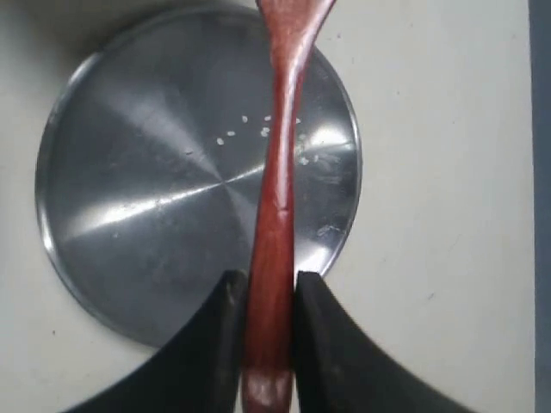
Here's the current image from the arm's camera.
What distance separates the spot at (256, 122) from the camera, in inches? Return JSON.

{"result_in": 10.4}

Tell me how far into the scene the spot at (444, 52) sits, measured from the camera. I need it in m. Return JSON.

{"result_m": 0.352}

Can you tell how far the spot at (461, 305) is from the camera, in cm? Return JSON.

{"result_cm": 43.7}

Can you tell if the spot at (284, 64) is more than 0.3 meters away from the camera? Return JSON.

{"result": false}

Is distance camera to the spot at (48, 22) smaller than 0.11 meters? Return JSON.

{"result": false}

